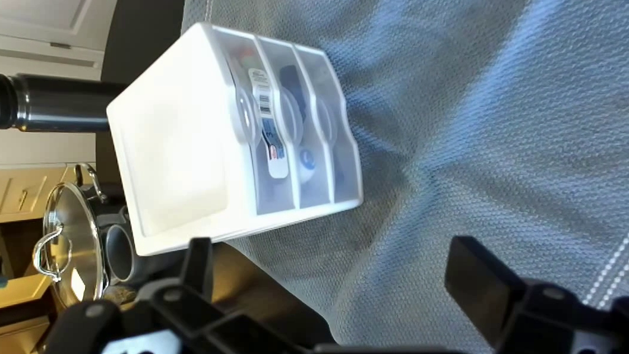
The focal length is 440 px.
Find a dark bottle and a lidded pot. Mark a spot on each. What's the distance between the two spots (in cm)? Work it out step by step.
Dark bottle: pixel (59, 103), depth: about 62.2 cm
Lidded pot: pixel (73, 243), depth: about 76.4 cm
Offset across the image: about 21.4 cm
Depth offset = 76.4 - 62.2 = 14.2 cm
Total distance = sqrt(offset across the image^2 + depth offset^2) = sqrt(21.4^2 + 14.2^2) = 25.7 cm
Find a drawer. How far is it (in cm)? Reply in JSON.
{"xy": [258, 119], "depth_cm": 37.2}
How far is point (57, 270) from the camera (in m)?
0.81
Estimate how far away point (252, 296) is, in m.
0.58
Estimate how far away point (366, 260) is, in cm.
44.1
